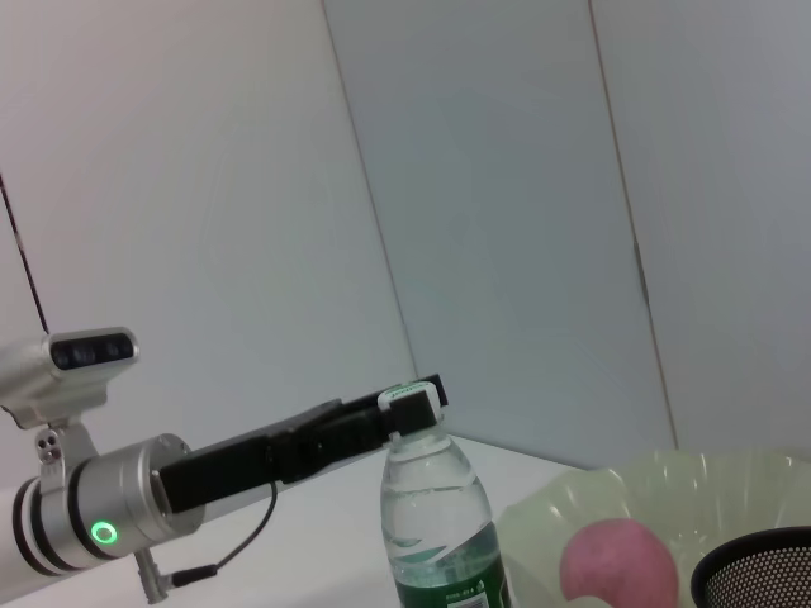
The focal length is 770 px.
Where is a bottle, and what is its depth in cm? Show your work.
Position in the image: (437, 538)
Edges: (381, 512), (484, 490)
Size in pixels = sqrt((484 - 381)^2 + (512 - 490)^2) = 105 px
Actual size: about 5.6 cm
Distance from the camera = focal length * actual size / size in pixels = 770 * 5.6 / 105 = 41.1 cm
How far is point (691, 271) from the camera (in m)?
0.546
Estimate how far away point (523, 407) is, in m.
0.769
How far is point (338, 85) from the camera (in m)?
0.908
